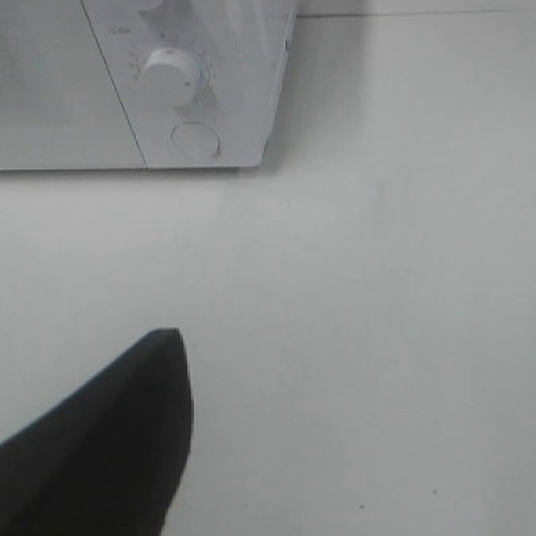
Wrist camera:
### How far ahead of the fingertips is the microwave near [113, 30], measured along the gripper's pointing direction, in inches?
14.3 inches

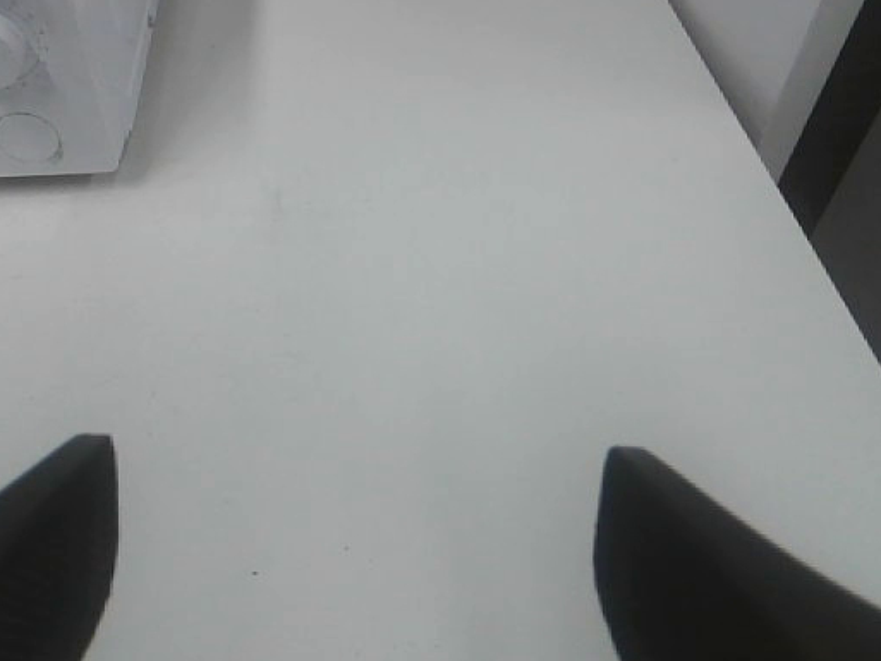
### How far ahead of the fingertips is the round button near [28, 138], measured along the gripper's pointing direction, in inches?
15.4 inches

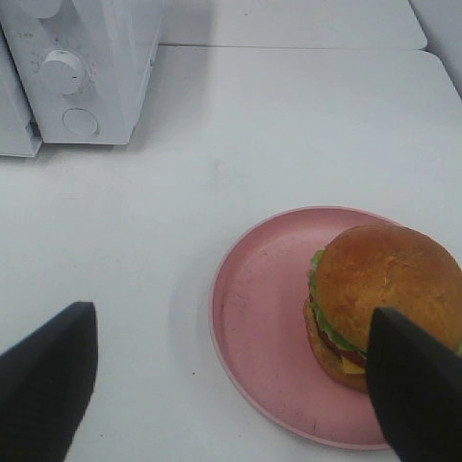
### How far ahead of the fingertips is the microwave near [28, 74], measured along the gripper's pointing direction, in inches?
14.9 inches

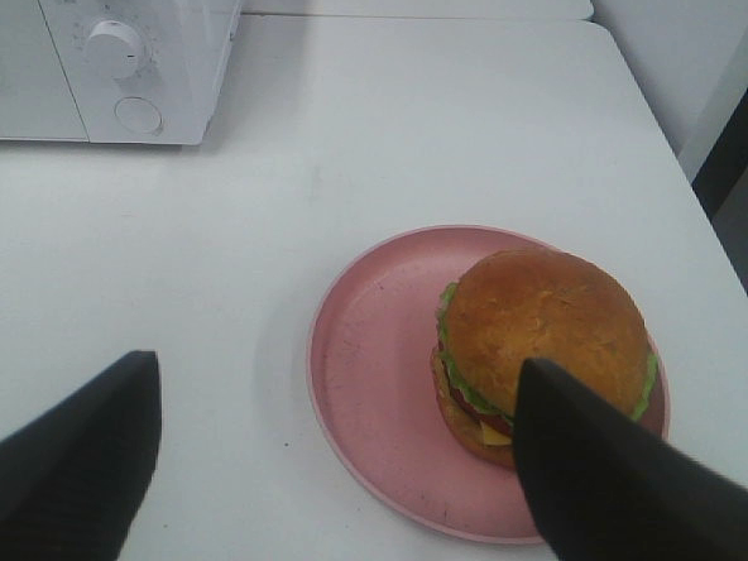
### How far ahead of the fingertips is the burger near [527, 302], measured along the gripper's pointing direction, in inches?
6.2 inches

